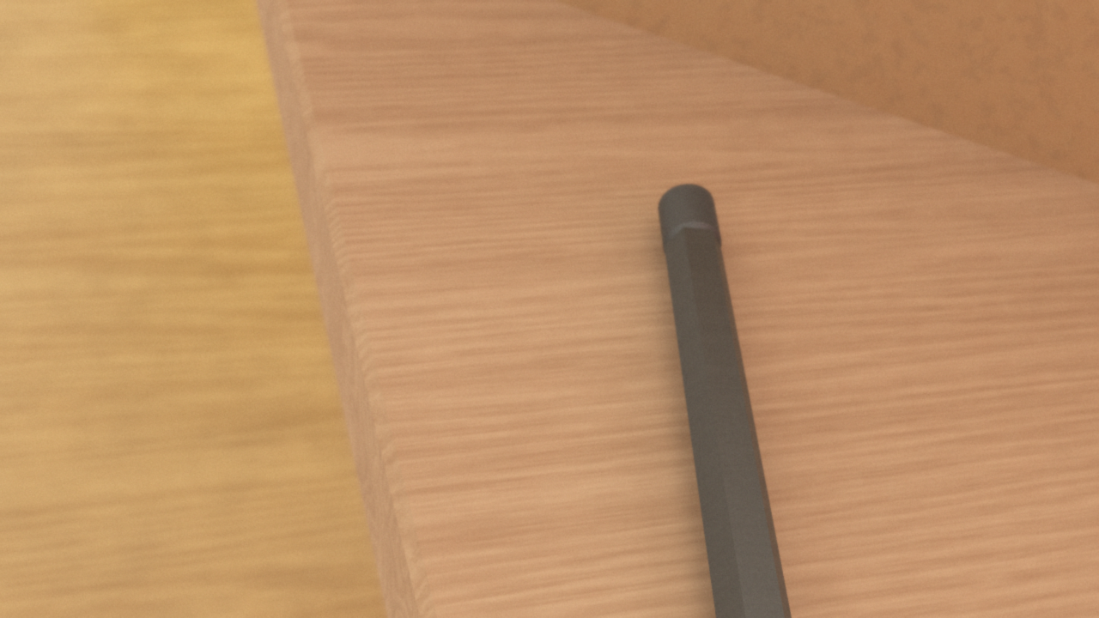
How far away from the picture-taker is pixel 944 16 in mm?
287

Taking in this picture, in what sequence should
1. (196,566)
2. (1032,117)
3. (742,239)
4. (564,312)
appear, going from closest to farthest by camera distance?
1. (564,312)
2. (742,239)
3. (1032,117)
4. (196,566)

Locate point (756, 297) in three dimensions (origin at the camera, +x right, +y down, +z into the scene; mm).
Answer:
(38, -2, 250)

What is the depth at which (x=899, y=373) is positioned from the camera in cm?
23.9

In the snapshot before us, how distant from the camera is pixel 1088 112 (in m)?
0.285

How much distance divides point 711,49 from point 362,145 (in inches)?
3.56

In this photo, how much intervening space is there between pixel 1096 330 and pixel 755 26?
101 mm

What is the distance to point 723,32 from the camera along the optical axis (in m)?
0.310

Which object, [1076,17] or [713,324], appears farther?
[1076,17]

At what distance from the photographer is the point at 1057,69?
28.3 centimetres

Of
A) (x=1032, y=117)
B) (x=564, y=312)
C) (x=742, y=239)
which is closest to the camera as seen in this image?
(x=564, y=312)

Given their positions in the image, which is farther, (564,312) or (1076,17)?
(1076,17)

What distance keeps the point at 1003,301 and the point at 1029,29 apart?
62 mm

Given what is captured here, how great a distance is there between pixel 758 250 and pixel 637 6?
83mm

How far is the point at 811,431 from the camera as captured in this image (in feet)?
0.740

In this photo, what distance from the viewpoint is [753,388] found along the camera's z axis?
0.232 m

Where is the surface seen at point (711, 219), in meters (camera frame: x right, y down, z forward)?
(0.030, -0.016, 0.250)

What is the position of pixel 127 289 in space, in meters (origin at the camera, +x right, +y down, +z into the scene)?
(-0.345, -0.016, 1.118)

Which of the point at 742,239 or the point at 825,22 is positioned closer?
the point at 742,239

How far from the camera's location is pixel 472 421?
0.714ft

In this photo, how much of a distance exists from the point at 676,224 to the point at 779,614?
0.086 m

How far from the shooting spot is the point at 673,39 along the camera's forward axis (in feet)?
1.040

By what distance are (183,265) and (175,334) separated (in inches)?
3.35
